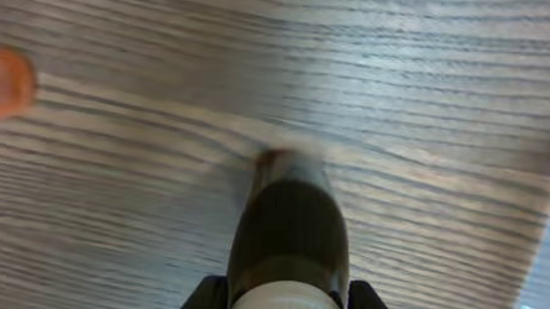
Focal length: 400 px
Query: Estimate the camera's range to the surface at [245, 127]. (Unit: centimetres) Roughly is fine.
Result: 17
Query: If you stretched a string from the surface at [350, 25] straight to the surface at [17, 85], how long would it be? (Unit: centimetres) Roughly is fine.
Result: 13
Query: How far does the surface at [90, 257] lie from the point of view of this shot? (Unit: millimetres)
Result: 180
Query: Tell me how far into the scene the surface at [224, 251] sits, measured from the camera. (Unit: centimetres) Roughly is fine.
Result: 18
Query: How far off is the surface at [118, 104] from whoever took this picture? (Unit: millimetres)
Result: 166
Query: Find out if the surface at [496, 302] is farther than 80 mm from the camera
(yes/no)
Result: yes
